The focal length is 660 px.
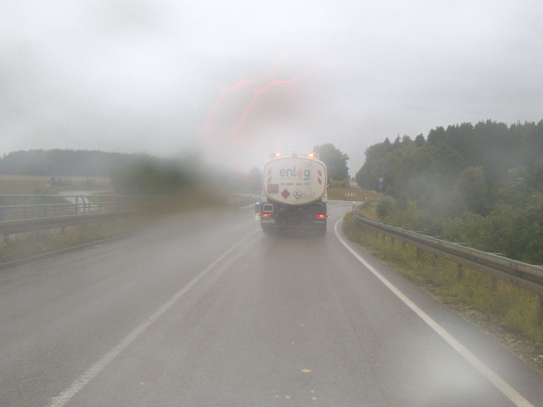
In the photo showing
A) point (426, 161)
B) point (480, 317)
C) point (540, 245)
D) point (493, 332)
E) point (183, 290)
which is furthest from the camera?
point (426, 161)

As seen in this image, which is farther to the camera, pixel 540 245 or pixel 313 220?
pixel 313 220

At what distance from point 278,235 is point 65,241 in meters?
8.22

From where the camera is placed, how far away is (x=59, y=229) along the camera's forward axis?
1944 centimetres

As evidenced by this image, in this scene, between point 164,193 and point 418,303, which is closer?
point 418,303

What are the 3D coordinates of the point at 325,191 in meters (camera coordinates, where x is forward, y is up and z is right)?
(24.08, 0.41, 1.99)

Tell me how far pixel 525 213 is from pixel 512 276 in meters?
7.32

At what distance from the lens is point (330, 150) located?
23.9 meters

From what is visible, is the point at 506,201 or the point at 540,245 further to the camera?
the point at 506,201

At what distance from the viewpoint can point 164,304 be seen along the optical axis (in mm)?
9287

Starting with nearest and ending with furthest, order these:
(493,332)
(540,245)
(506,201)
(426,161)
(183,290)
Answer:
(493,332) < (183,290) < (540,245) < (506,201) < (426,161)

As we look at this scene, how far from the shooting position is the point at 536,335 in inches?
288

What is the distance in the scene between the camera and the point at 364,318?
8.26m

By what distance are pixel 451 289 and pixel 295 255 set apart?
516 inches

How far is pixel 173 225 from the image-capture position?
32.9m

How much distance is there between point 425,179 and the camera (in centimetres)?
4784

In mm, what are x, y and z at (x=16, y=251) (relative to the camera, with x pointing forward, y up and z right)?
(14825, -996, -5576)

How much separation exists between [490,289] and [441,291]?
1.00 metres

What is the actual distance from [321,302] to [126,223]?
7.95m

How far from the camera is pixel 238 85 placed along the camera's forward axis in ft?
78.1

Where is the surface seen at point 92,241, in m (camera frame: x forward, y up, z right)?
(20.10, -1.08, -5.34)

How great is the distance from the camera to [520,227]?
15.4 metres

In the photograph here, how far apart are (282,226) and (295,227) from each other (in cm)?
47
